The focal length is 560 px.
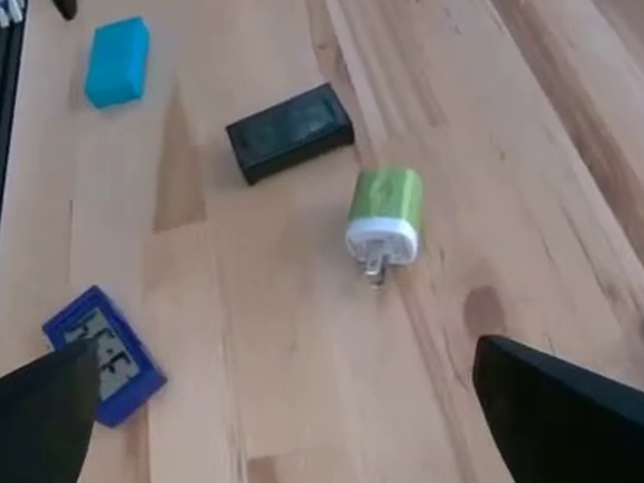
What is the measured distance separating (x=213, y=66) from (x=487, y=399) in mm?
305

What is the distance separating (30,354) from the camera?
0.274 meters

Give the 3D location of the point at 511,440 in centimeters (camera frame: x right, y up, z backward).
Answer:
(3.2, -3.4, -9.9)

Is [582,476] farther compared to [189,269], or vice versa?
[189,269]

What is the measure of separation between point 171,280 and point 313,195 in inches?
3.36

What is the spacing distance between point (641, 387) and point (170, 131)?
26.9cm

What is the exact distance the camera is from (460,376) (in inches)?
9.30

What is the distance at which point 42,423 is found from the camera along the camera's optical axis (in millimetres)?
76

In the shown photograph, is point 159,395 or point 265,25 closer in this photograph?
point 159,395

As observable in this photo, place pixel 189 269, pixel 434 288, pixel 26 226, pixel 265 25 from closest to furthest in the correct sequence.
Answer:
pixel 434 288 < pixel 189 269 < pixel 26 226 < pixel 265 25

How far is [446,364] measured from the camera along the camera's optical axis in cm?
24.0

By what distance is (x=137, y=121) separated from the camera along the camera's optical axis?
1.133 feet

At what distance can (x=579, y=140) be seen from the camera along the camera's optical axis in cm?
28.4

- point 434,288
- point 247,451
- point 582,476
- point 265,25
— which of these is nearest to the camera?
point 582,476

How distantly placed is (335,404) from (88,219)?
0.180 metres

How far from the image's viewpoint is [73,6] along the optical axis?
0.278 meters

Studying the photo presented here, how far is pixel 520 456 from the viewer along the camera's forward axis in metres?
0.097

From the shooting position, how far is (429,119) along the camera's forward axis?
30.5 cm

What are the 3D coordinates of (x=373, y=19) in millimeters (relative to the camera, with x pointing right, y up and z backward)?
(30, 134, -351)

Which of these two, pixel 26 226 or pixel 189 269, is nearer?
pixel 189 269

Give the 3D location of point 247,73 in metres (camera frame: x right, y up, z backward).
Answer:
(-0.047, 0.104, -0.348)

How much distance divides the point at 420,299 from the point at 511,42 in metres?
0.160

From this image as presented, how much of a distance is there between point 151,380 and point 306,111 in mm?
160
